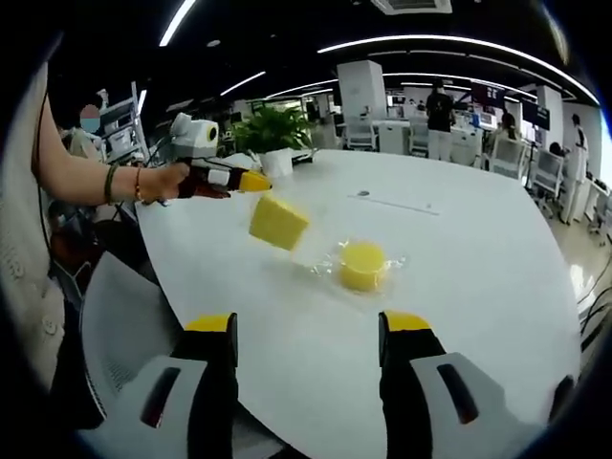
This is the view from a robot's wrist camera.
Q: Determine whether the point at [460, 189] or the round yellow block at [362, 265] is closer to the camera.
a. the point at [460, 189]
b. the round yellow block at [362, 265]
A: b.
Q: Determine whether the potted plant at [273, 134] or the point at [246, 82] is closer to the camera.
a. the point at [246, 82]
b. the potted plant at [273, 134]
A: b.
Q: Determine whether the point at [207, 243] or the square block at [278, 222] is closer to the camera.
a. the square block at [278, 222]
b. the point at [207, 243]
A: a.
Q: Determine whether the point at [238, 313] or the point at [292, 98] is closer to the camera.
a. the point at [238, 313]
b. the point at [292, 98]
A: a.
Q: Determine whether the point at [378, 222] or the point at [428, 267] is closer to the camera.
a. the point at [378, 222]
b. the point at [428, 267]
A: b.
